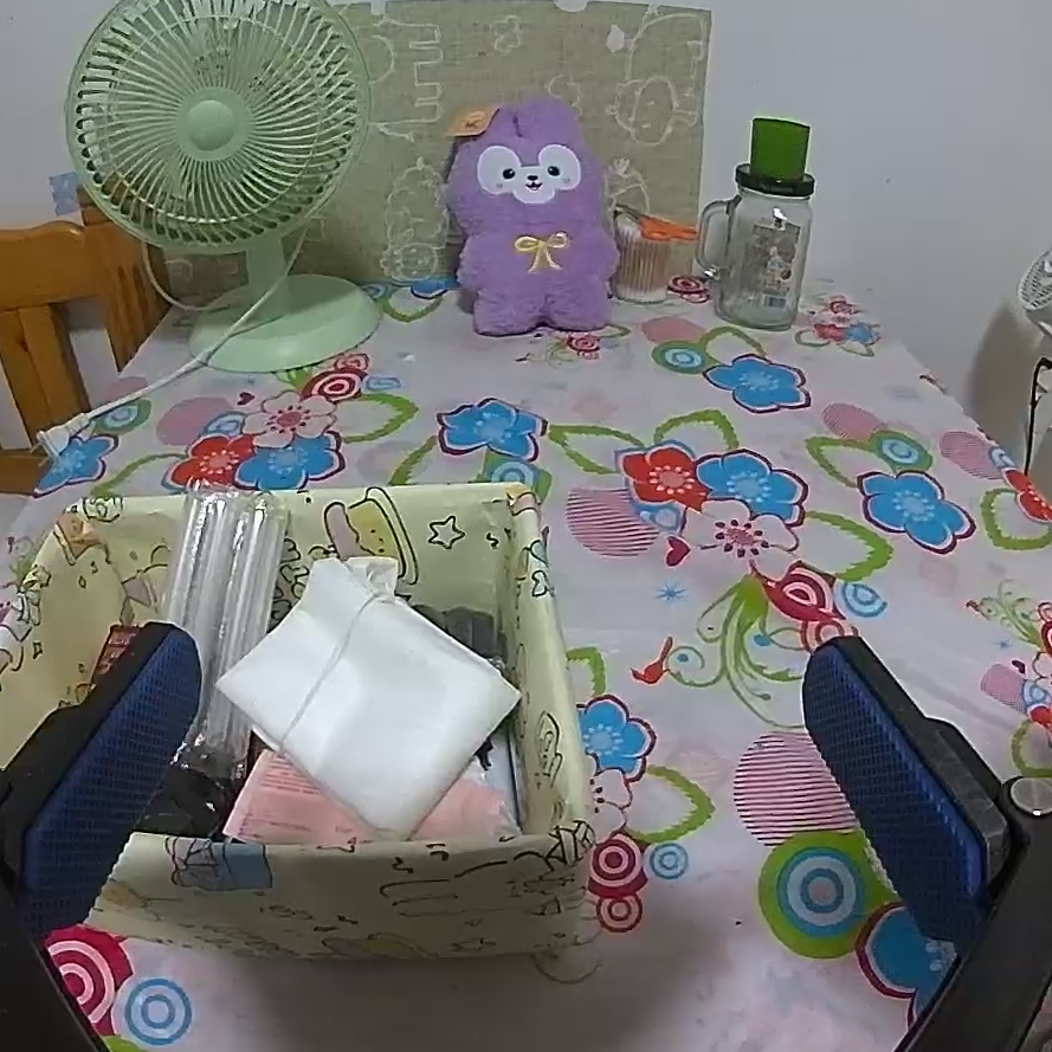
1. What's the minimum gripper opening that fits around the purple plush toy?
13.3 centimeters
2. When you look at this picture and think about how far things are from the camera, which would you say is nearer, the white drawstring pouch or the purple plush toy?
the white drawstring pouch
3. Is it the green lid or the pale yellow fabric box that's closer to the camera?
the pale yellow fabric box
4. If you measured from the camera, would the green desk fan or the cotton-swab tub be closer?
the green desk fan
